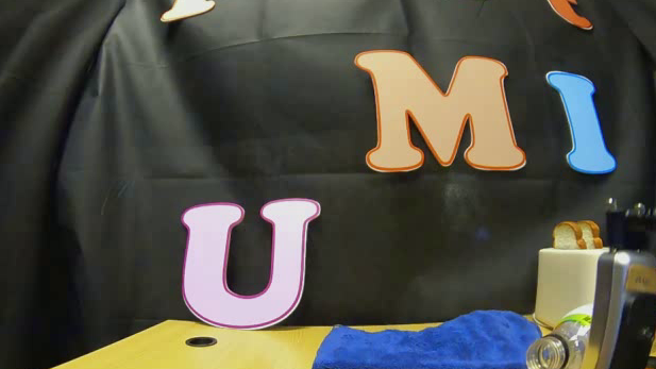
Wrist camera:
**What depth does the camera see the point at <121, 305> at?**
57.7 centimetres.

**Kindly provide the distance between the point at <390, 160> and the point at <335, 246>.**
23.1 centimetres.

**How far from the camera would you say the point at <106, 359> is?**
34.4 centimetres.

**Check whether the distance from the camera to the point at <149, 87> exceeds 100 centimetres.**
No.

